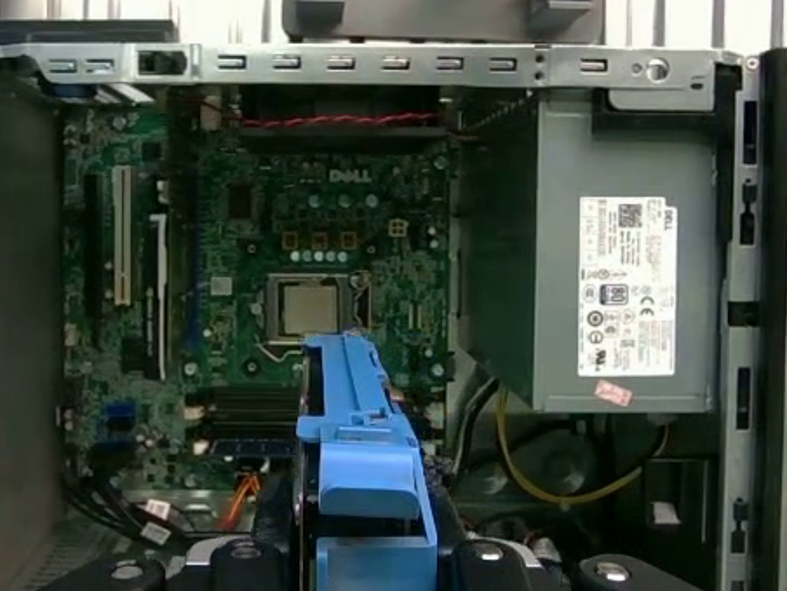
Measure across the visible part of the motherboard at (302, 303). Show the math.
Actual span ≈ 24.2 cm
Opposite edges: (65, 297), (448, 307)
Apparent span = √((448 - 65)² + (307 - 297)²) = 383 px
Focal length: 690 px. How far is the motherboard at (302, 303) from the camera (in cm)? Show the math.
Distance = focal length · actual span / apparent span = 690 · 24.2 / 383 = 43.6 cm
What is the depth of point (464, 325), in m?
0.44
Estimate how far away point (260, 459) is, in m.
0.42
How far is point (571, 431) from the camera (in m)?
0.45
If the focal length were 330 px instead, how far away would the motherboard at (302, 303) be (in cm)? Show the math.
Distance = focal length · actual span / apparent span = 330 · 24.2 / 383 = 20.9 cm
